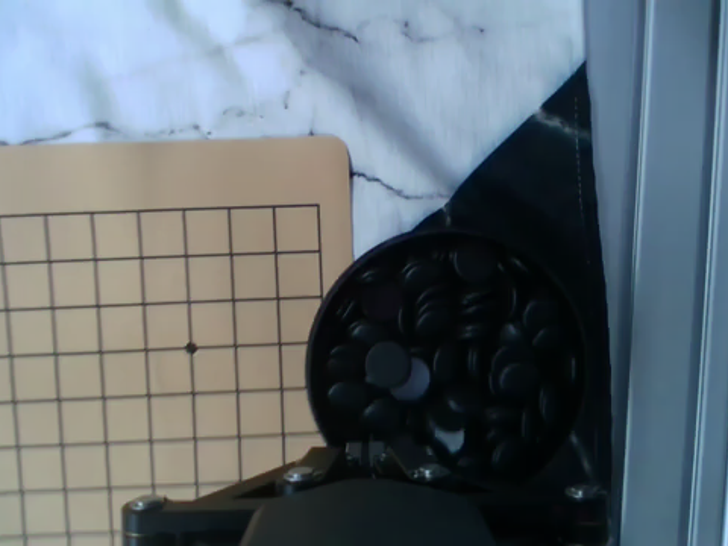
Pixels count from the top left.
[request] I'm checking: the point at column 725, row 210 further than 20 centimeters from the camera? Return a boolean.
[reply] true
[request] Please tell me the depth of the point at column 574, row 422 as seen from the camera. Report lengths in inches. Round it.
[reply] About 12 inches.
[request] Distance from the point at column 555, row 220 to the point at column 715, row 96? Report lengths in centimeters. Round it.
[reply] Roughly 10 centimeters.
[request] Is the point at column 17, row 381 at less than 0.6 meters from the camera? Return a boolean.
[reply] true
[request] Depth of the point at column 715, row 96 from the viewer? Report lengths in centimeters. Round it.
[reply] Around 35 centimeters.
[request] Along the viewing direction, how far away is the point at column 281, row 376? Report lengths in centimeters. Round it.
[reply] It's 35 centimeters away.
